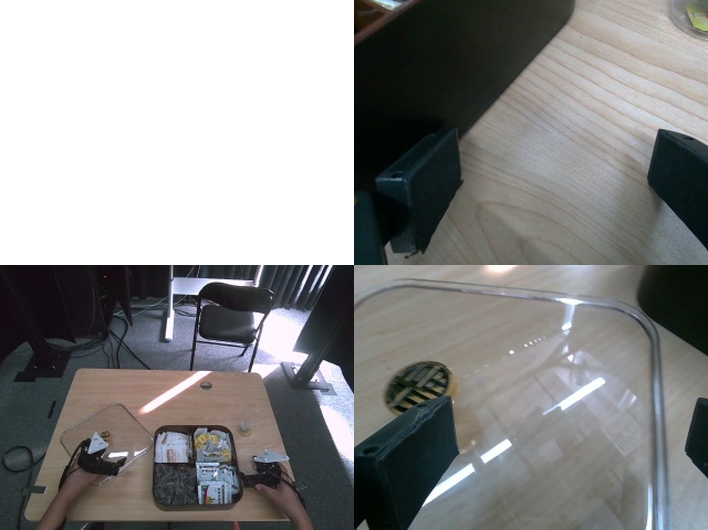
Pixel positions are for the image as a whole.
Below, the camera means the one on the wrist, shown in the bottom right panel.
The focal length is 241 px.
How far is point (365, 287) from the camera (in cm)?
21.8
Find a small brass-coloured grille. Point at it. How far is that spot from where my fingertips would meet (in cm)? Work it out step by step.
Where the fingertips would meet: pixel (569, 413), depth ~ 11.4 cm
Small brass-coloured grille: pixel (418, 385), depth ~ 11.5 cm
Forward = object depth - fingertip depth = 11.5 - 11.4 = 0.1 cm
Right of the fingertips ~ -7.2 cm
Down from the fingertips ~ -1.3 cm
Total distance = sqrt(forward**2 + right**2 + down**2) = sqrt(0.1**2 + (-7.2)**2 + (-1.3)**2) = 7.3 cm
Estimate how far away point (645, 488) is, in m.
0.12
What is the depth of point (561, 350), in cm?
17.1
